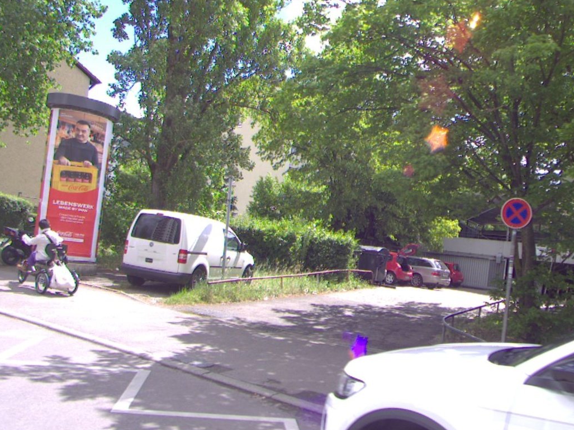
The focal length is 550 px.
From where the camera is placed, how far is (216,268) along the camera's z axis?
14133mm

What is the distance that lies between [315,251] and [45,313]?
1026 centimetres

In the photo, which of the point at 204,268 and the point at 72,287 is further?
the point at 204,268

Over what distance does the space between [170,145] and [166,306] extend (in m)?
7.93

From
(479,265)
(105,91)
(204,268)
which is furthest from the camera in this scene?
(479,265)

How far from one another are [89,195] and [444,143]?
8.83m

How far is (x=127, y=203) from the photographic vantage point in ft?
63.1

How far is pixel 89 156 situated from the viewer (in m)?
14.5

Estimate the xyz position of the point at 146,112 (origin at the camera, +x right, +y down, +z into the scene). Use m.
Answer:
(-4.39, -3.13, 18.94)

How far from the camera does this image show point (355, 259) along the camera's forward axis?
18.3 meters

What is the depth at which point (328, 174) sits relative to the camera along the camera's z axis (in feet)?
85.8

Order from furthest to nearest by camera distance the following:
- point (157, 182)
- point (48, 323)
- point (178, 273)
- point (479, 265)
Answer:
point (479, 265), point (157, 182), point (178, 273), point (48, 323)

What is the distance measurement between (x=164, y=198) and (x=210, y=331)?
9.77 m

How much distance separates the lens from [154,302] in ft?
39.3

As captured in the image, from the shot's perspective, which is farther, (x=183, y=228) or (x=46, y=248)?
(x=183, y=228)

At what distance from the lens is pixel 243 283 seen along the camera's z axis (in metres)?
14.5

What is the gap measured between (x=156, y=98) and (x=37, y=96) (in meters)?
5.18

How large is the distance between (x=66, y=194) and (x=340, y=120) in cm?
817

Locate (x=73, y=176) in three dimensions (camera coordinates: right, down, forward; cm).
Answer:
(-501, -85, 1429)

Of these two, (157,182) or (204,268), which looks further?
(157,182)

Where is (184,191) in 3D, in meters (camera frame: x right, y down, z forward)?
(-3.06, -0.65, 17.78)

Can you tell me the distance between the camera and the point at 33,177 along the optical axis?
117 ft

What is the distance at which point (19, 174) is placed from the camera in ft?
116
